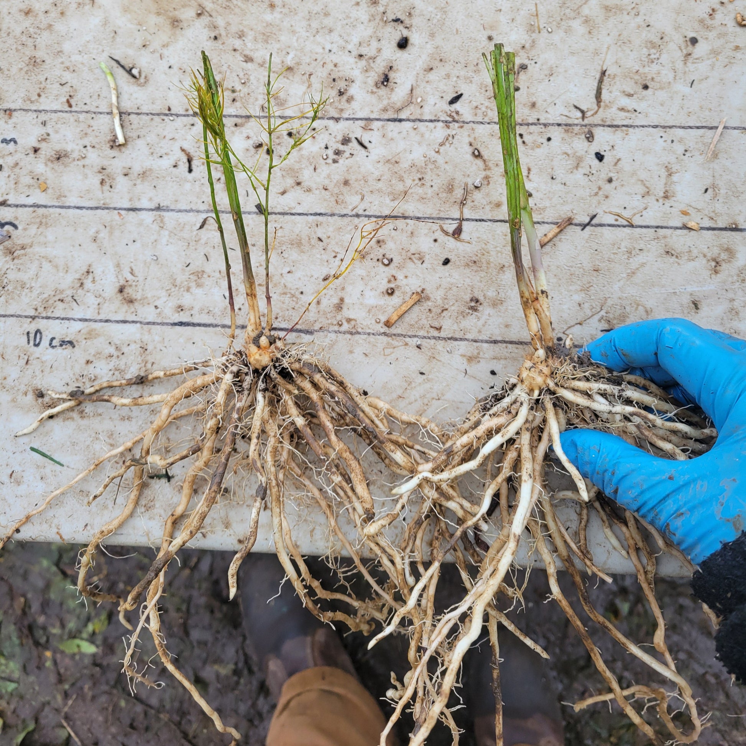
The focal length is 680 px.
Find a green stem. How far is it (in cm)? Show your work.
Pixel: (518, 201)
Endpoints: (496, 44), (538, 348)
Apparent size = √((538 − 496)² + (348 − 44)²) = 307 px
Actual size ≈ 13.3 cm
Depth = focal length × actual size ÷ apparent size = 680 × 13.3 ÷ 307 = 29.5 cm
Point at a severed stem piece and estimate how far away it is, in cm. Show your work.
Pixel: (114, 104)
Endpoints: (104, 62), (122, 144)
Apparent size = √((122 − 104)² + (144 − 62)²) = 84 px
Actual size ≈ 4.4 cm
Depth = focal length × actual size ÷ apparent size = 680 × 4.4 ÷ 84 = 35.6 cm
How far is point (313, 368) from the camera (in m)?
0.321
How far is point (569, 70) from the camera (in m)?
0.348
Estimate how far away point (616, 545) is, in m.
0.322
